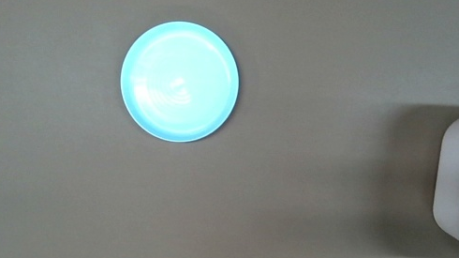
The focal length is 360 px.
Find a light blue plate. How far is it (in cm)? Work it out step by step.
Pixel: (178, 82)
Edges: (179, 22), (179, 141)
Size in pixels = 141 - 22 = 119 px
Physical size ~ 18.5 cm
Depth = focal length * physical size / size in pixels = 360 * 18.5 / 119 = 56.0 cm
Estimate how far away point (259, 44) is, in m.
0.578
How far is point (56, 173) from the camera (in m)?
0.607
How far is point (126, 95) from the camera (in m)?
0.573
